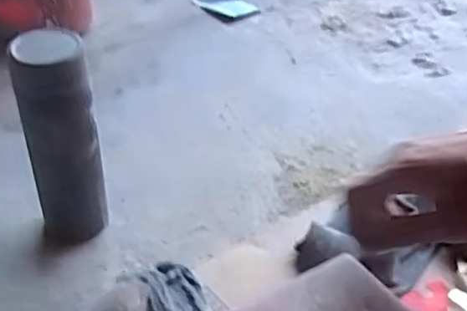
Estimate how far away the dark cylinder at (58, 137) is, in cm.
65.0
